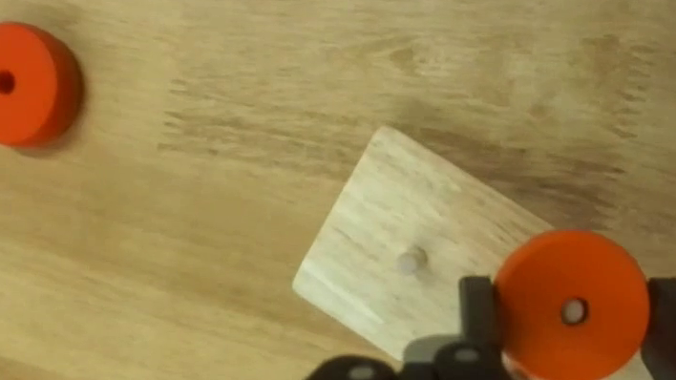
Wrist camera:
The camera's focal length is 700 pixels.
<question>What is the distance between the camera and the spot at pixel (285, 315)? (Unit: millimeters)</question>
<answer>around 213 millimeters</answer>
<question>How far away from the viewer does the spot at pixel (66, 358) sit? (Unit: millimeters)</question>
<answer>around 239 millimeters</answer>
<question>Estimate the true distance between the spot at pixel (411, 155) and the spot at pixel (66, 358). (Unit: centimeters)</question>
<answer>around 13.8 centimeters</answer>
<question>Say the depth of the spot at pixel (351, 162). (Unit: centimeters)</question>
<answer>around 20.6 centimeters</answer>
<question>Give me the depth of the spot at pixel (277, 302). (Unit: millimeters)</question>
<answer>around 214 millimeters</answer>
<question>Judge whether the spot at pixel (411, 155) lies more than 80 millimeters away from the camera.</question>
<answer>yes</answer>
